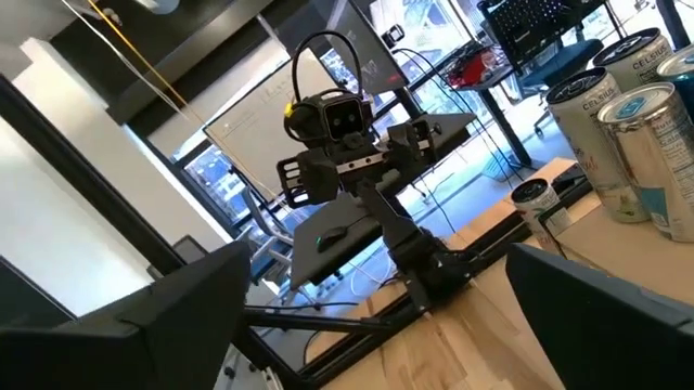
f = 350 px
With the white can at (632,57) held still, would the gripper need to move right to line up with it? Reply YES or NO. YES.
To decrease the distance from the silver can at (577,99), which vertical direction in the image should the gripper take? Up.
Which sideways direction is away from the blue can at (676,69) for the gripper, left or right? Left.
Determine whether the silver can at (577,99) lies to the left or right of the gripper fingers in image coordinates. Right.
